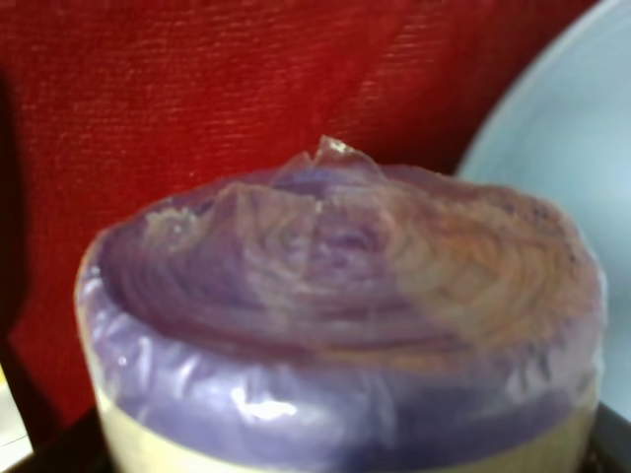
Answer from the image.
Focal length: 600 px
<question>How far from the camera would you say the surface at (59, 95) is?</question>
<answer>0.183 meters</answer>
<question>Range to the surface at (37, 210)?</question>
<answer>0.197 meters</answer>
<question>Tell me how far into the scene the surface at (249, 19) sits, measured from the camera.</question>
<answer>0.183 meters</answer>
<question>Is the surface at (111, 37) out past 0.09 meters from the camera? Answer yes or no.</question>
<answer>Yes</answer>
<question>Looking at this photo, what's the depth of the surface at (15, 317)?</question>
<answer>0.210 meters</answer>
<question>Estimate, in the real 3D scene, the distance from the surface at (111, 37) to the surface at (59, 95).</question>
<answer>0.024 meters</answer>
